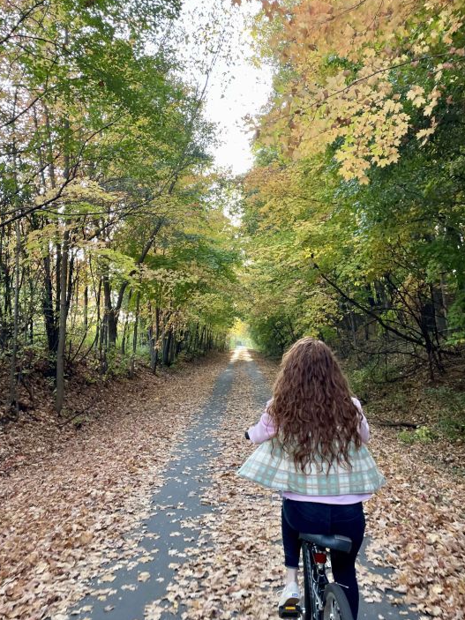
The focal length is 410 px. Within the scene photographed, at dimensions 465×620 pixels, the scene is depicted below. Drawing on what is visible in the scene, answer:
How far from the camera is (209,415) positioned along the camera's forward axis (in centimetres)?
1400

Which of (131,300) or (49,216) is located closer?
(49,216)

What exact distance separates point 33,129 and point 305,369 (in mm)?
10793

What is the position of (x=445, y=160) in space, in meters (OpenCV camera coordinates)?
(4.00, -2.81, 7.85)

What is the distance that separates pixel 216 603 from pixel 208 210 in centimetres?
1763

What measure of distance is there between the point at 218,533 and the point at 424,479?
4.27m

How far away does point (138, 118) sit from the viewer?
9.23 meters

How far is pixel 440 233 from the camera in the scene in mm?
9666

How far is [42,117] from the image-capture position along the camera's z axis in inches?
445

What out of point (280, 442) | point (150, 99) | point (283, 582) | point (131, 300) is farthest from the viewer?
point (131, 300)

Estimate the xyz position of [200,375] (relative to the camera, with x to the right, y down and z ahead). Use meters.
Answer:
(-2.21, 4.51, 28.33)

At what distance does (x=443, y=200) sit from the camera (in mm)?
8467

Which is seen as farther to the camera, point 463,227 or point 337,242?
point 337,242

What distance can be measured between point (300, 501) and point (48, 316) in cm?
1318

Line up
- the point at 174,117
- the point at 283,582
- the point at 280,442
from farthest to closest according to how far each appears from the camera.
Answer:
the point at 174,117, the point at 283,582, the point at 280,442

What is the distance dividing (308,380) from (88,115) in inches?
338

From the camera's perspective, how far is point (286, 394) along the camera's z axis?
9.07 feet

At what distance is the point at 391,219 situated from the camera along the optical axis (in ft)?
29.8

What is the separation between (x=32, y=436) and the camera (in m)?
10.5

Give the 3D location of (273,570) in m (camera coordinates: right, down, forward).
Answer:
(0.44, 2.80, 4.42)

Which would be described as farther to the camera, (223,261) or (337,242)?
(223,261)

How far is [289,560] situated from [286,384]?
48.7 inches

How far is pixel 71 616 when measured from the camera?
3729mm
